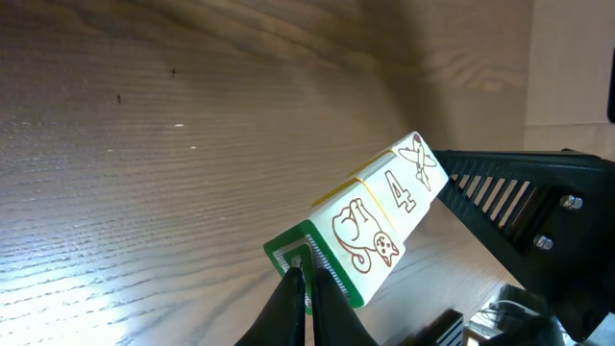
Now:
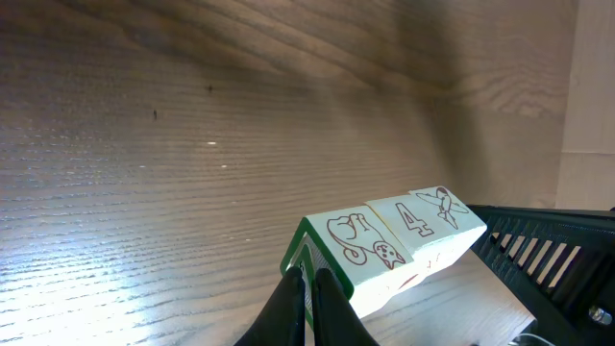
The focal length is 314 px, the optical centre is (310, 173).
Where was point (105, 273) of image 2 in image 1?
[80, 256]
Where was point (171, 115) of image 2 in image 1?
[136, 99]
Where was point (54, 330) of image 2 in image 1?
[33, 312]
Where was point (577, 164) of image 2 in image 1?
[539, 136]
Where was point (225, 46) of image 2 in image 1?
[185, 29]
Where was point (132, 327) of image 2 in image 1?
[112, 306]
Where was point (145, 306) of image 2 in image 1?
[124, 285]
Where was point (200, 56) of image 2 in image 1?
[160, 39]
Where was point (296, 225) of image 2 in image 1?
[269, 202]
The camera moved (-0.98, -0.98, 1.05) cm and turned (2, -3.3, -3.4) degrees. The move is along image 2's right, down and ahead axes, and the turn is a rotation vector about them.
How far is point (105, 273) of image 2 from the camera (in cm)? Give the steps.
Same point in image 1: (80, 256)
Lens distortion: small
Without the rotation = (80, 256) rotated by (-2, 3.3, 3.4) degrees = (100, 251)
Shift in y = 251 − 273 = -22 px
Pixels from centre = 251 − 173 = 78 px
Depth = (focal length × move down − pixels from centre × move ahead) / shift = (314 × (-0.98) − 78 × 1.05) / (-22) = (-307.72 − 81.9) / (-22) = -389.62 / (-22) = 17.7 cm
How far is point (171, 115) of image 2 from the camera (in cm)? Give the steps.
Same point in image 1: (136, 99)
Lens distortion: small
Without the rotation = (136, 99) rotated by (-2, 3.3, 3.4) degrees = (164, 103)
Shift in y = 103 − 115 = -12 px
Pixels from centre = 103 − 173 = -70 px
Depth = (focal length × move down − pixels from centre × move ahead) / shift = (314 × (-0.98) − (-70) × 1.05) / (-12) = (-307.72 − (-73.5)) / (-12) = -234.22 / (-12) = 19.5 cm
